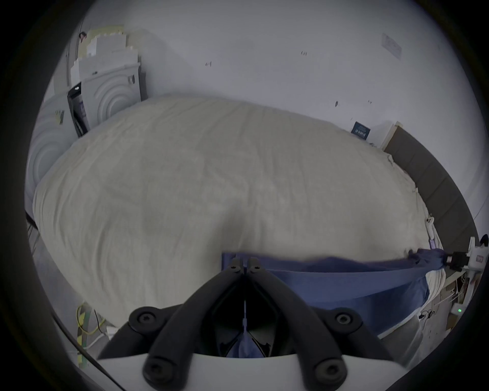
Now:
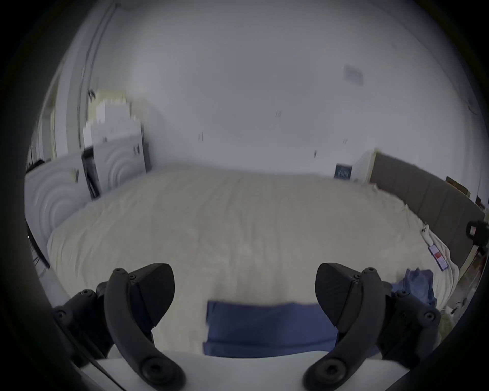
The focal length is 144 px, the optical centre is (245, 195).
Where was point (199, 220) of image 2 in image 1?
[206, 144]
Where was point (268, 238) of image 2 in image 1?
[293, 175]
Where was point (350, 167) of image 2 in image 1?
[368, 129]
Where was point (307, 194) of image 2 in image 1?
[327, 140]
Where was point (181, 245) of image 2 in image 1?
[181, 173]
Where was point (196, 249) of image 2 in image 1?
[202, 178]
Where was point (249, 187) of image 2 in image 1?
[264, 118]
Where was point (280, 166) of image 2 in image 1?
[295, 107]
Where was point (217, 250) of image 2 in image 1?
[231, 182]
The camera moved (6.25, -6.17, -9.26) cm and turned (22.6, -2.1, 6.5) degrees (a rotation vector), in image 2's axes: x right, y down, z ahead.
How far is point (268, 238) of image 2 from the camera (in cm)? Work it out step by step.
Same point in image 1: (293, 175)
Lens distortion: small
Corrected for the turn = (293, 175) rotated by (-22.6, 2.1, -6.5) degrees = (300, 227)
Disparity in x = 300 - 268 = 32 px
Pixels from centre = 300 - 245 = 55 px
Depth = (focal length * move right - pixels from centre * move ahead) / disparity = (144 * 6.25 - 55 * (-9.26)) / 32 = (900 - (-509.3)) / 32 = 1409.3 / 32 = 44.0 cm
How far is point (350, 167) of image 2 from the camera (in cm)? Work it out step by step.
Same point in image 1: (368, 129)
Lens distortion: too large to triangulate
Estimated depth ≈ 107.4 cm
